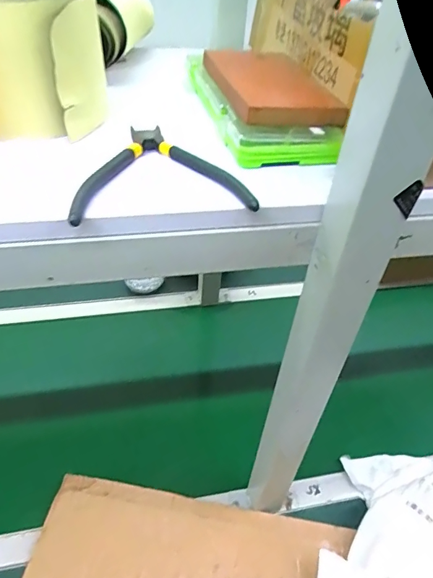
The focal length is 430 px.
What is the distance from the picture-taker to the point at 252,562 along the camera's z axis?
56.8cm

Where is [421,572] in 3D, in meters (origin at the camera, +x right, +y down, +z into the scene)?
(0.250, 0.345, 0.518)

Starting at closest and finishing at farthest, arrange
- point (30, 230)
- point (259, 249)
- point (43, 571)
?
point (30, 230) → point (259, 249) → point (43, 571)

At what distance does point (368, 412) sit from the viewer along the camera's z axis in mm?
1156

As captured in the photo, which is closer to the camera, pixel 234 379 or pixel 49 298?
pixel 234 379

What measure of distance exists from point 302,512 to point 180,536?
18.6cm

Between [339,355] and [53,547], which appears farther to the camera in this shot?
[53,547]

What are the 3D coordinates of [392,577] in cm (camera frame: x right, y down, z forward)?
(21.6, 35.5, 52.2)

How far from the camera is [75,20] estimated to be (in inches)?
12.41

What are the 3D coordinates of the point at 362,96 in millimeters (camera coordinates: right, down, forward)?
(85, -112, 248)

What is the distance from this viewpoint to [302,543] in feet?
1.907

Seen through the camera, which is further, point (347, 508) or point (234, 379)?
point (234, 379)

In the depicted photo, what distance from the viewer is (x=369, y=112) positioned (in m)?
0.243

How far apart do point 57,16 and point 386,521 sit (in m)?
0.653

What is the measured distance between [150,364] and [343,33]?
80.0 centimetres

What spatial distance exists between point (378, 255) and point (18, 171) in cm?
29.4

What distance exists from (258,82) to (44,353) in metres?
0.739

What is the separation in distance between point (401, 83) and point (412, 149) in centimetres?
4.1

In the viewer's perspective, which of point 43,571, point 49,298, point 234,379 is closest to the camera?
point 43,571

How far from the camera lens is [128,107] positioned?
44.0cm

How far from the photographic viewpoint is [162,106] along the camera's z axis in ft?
1.592

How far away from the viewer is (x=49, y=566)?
0.551m

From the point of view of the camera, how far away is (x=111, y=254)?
0.986 feet
